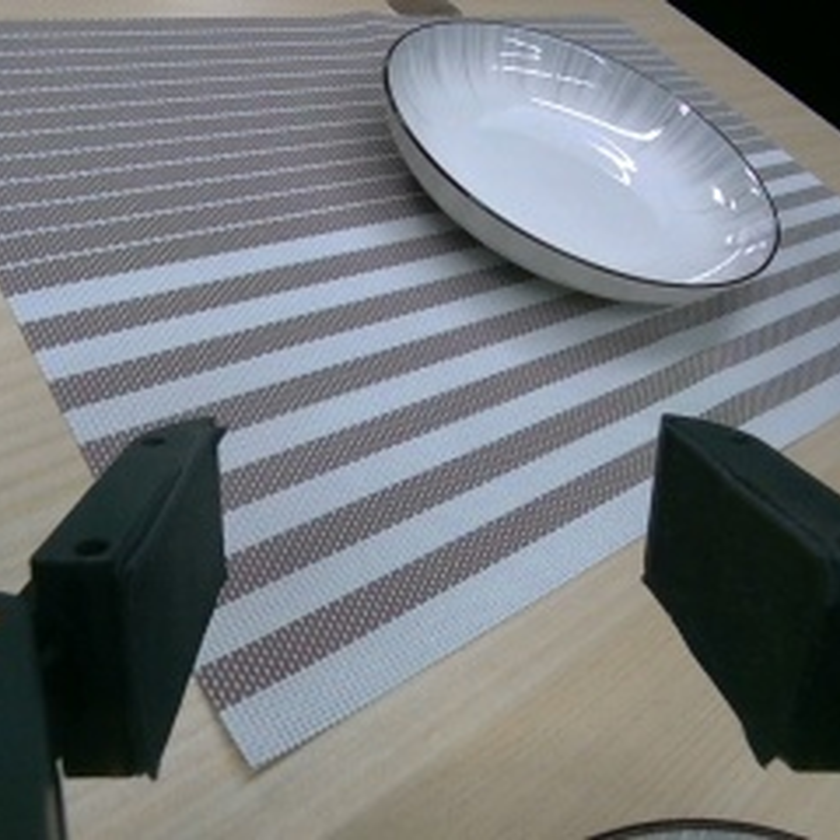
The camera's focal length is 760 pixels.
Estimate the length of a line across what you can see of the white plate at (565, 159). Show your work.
Physical size: about 17.5 cm
Edge pixels: (387, 62), (757, 268)
Size in the image = sqrt((757 - 387)^2 + (268 - 62)^2) = 423 px
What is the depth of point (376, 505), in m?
0.22
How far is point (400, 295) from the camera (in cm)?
27.5
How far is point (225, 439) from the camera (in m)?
0.22
